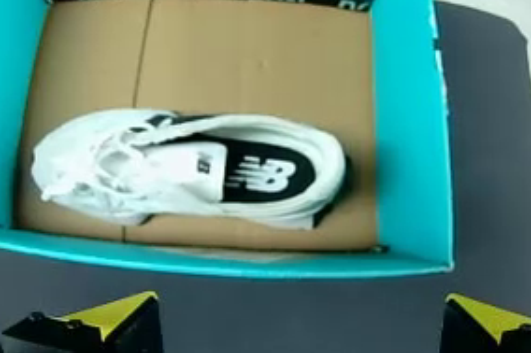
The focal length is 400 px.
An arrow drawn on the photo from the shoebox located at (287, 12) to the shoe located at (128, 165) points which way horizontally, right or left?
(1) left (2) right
(1) left
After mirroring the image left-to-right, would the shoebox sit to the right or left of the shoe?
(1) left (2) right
(1) left
